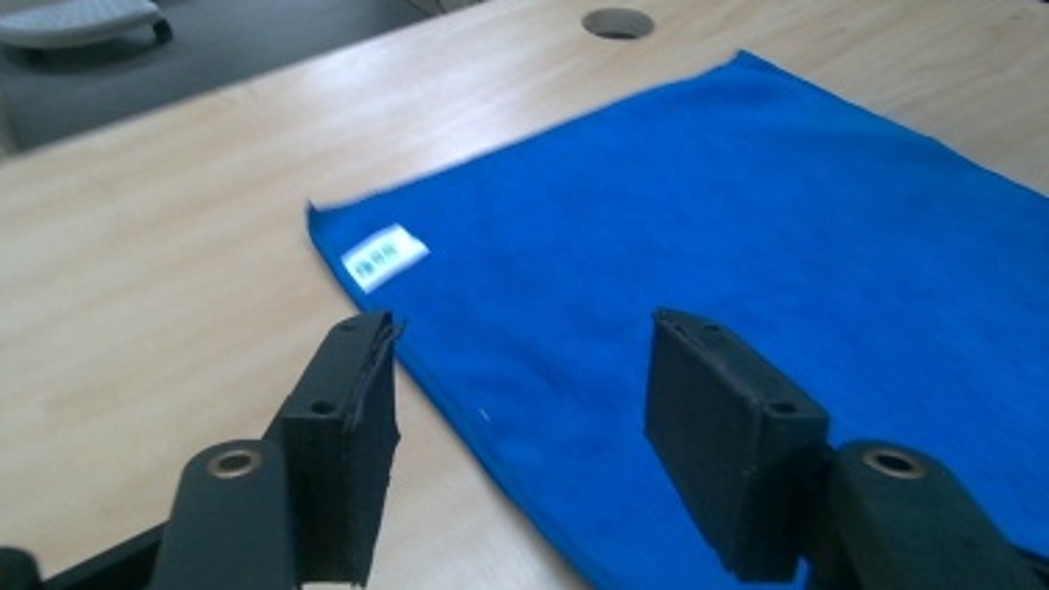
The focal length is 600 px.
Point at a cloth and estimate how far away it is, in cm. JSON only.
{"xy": [730, 201], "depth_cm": 28.5}
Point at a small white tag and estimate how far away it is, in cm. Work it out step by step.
Position in the image: (390, 249)
Opposite edges: (353, 274), (412, 237)
Size in the image = √((412 - 353)² + (274 - 237)²) = 70 px
Real size ≈ 3.3 cm
Distance from the camera = focal length × real size / size in the image = 600 × 3.3 / 70 = 28.3 cm
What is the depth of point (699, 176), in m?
0.298
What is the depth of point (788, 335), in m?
0.233
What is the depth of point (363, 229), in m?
0.280
